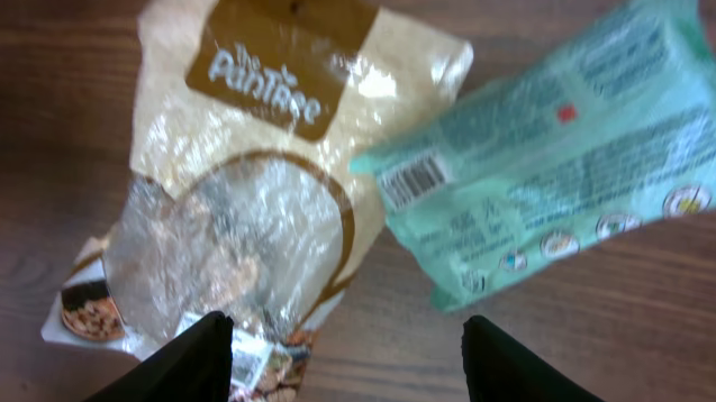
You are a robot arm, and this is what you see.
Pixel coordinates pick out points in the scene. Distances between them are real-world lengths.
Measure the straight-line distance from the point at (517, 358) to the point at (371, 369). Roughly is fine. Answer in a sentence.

My estimate is 15cm.

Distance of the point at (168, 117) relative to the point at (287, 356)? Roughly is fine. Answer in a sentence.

That's roughly 13cm.

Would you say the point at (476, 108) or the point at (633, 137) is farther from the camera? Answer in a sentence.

It would be the point at (476, 108).

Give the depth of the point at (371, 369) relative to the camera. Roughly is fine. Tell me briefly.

Roughly 20cm from the viewpoint.

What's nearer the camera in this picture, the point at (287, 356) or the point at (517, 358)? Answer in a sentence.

That's the point at (517, 358).

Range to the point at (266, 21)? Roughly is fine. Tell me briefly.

Looks like 17cm.

